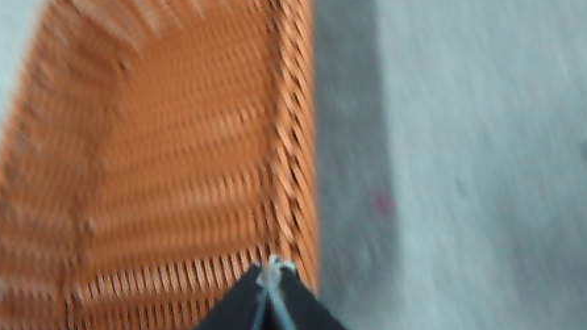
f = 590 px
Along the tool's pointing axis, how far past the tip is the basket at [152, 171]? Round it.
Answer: 21 cm or so.
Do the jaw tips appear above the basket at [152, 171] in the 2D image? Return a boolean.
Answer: False.
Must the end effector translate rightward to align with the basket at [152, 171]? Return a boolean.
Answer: False
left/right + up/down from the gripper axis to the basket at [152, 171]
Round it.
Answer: It's 7 cm to the left and 6 cm down.
